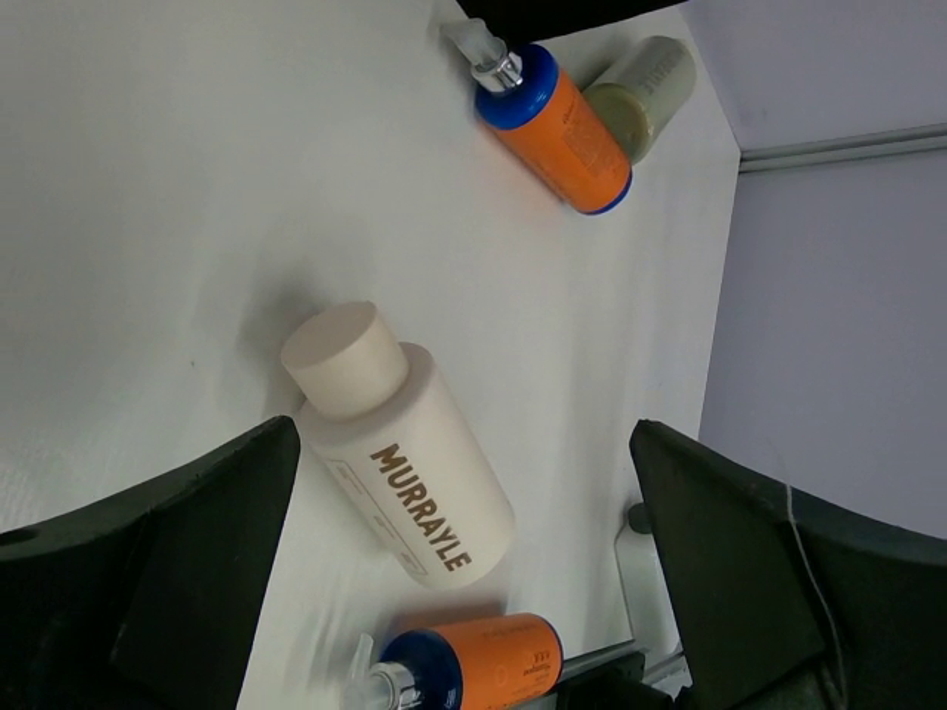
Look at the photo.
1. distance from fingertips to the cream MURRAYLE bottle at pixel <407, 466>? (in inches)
4.4 inches
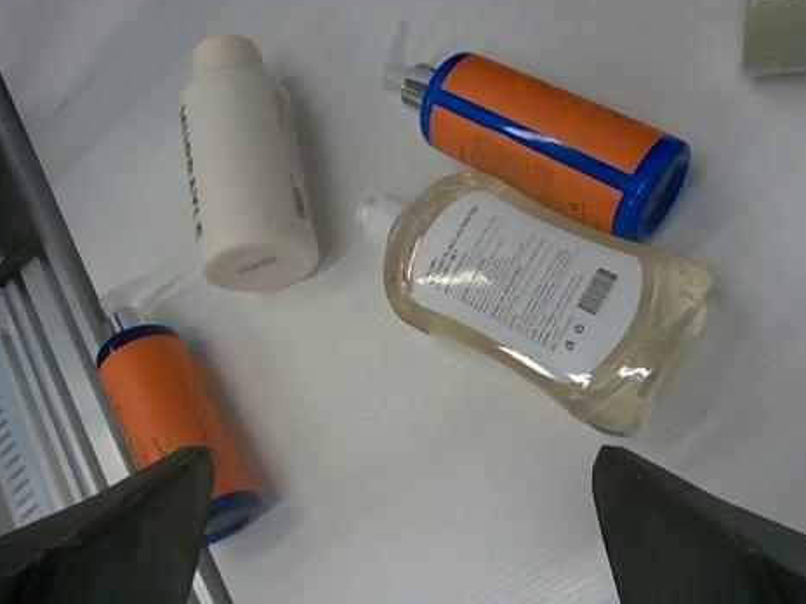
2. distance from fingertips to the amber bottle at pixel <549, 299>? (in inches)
7.7 inches
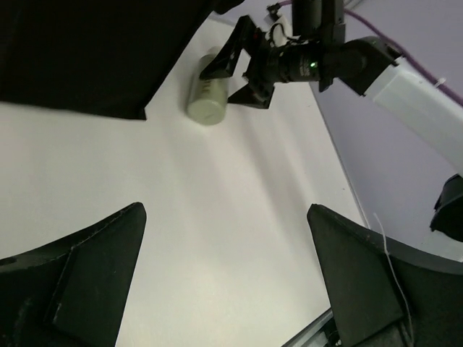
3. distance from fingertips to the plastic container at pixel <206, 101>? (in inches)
14.4 inches
